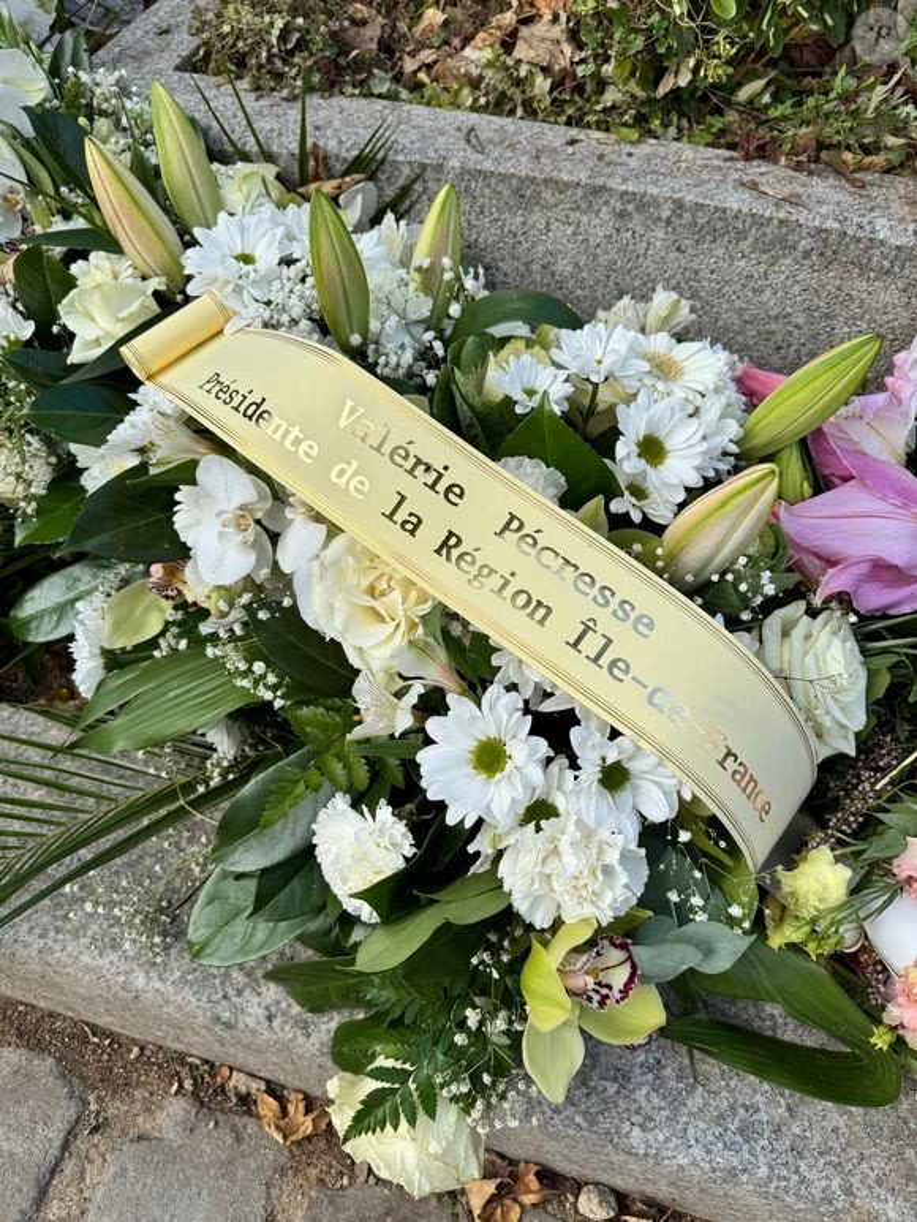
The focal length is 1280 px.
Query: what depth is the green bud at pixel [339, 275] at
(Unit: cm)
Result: ~65.2 centimeters
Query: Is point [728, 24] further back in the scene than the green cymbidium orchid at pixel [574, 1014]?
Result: Yes
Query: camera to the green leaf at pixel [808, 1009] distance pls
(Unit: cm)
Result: ~65.4 centimeters
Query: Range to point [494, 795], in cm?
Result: ~57.6 centimeters
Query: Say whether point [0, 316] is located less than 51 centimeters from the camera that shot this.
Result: No
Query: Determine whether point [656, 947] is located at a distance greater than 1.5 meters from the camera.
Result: No
